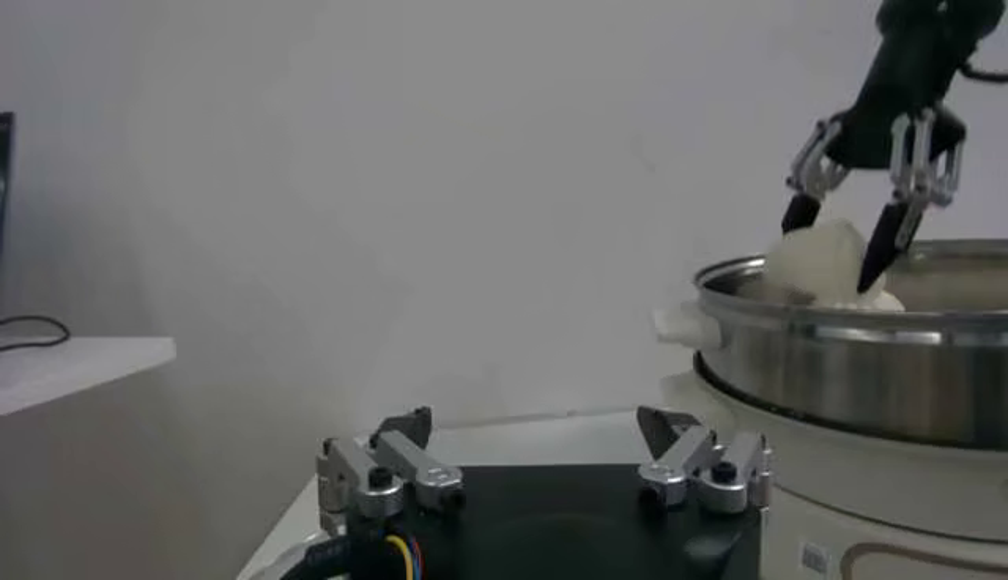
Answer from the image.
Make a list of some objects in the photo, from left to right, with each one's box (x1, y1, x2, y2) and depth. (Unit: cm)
1. white electric steamer pot: [655, 240, 1008, 542]; 27.0 cm
2. metal steamer basket: [695, 240, 1008, 449]; 25.6 cm

